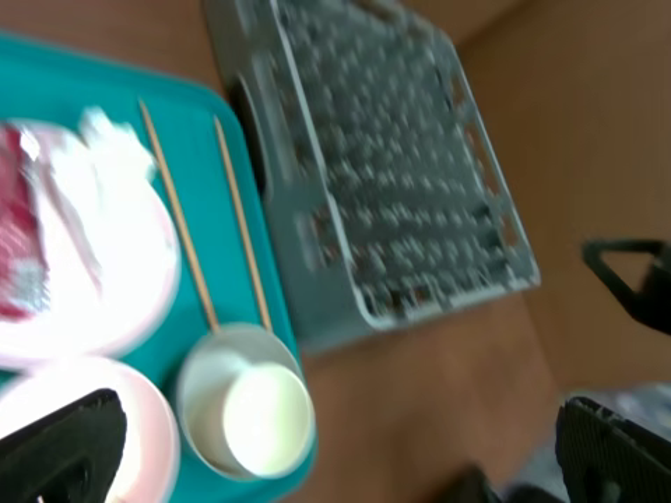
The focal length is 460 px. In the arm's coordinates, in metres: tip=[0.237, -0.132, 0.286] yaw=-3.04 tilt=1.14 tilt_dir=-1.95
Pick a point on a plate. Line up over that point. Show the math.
Plate: at (94, 322)
Spot straight below the gripper: (2, 459)
Offset right in the image ≈ 0.030 m
Offset up in the image ≈ 0.096 m
Image right, in the arm's axes = (cos(yaw), sin(yaw)) = (cos(-3.04), sin(-3.04)) = (-0.995, -0.101)
Image up, in the arm's axes = (-sin(yaw), cos(yaw)) = (0.101, -0.995)
Move = offset right * image right + offset up * image up = 0.030 * (-0.995, -0.101) + 0.096 * (0.101, -0.995) = (-0.020, -0.099) m
New position = tip + move = (0.237, -0.132) + (-0.020, -0.099) = (0.217, -0.231) m
Distance to move = sqrt((-0.020)^2 + (-0.099)^2) = 0.101 m
Lined up already (within 0.02 m)? 0.101 >= 0.02, so no
